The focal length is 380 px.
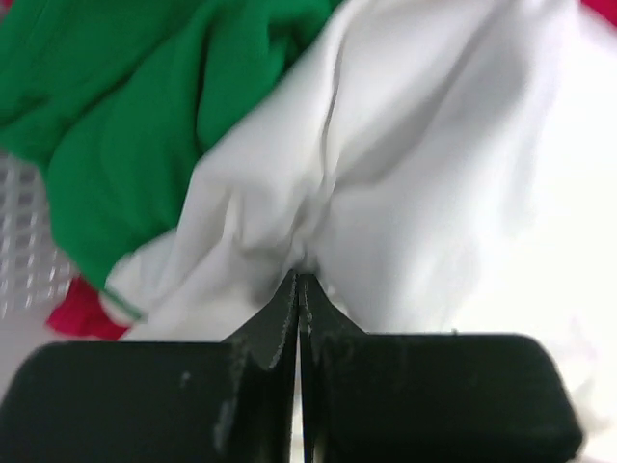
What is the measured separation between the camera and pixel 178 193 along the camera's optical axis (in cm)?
14.7

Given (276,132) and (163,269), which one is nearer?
(276,132)

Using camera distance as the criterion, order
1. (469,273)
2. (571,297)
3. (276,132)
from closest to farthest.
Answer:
(276,132) < (469,273) < (571,297)

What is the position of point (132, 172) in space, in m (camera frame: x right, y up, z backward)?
(-0.068, 0.024, -0.145)

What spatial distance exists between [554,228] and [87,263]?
206mm

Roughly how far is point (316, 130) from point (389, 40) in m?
0.042

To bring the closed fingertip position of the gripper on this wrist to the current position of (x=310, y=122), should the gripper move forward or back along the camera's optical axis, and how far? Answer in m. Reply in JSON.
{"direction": "back", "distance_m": 0.018}

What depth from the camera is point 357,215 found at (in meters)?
0.141

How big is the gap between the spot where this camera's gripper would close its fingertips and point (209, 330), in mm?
43

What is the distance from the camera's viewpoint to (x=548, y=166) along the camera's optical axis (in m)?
0.153

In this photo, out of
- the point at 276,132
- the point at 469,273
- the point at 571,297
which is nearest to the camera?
the point at 276,132

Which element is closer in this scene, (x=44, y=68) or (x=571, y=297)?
(x=44, y=68)

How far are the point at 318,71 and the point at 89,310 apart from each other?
0.580ft

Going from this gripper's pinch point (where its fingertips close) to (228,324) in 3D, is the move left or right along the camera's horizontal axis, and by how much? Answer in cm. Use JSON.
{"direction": "left", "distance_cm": 3.0}

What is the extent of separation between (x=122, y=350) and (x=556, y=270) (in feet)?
0.638

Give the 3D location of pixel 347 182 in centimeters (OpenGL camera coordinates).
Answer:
(1.5, 2.0, -14.6)

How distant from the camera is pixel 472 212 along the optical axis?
14.4cm

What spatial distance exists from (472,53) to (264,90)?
79 millimetres

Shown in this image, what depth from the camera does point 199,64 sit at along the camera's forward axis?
137 mm

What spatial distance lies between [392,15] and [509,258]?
108 millimetres

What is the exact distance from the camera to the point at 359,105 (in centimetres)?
13.8

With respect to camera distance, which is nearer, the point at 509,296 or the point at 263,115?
the point at 263,115

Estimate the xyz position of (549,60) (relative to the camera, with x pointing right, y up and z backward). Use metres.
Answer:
(0.088, 0.063, -0.137)

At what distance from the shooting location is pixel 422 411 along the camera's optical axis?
0.101 feet

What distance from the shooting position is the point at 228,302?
0.492 feet

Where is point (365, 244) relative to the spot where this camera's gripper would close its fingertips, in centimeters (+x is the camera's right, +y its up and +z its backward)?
(2.4, 1.4, 0.9)

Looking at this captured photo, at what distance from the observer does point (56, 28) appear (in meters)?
0.136
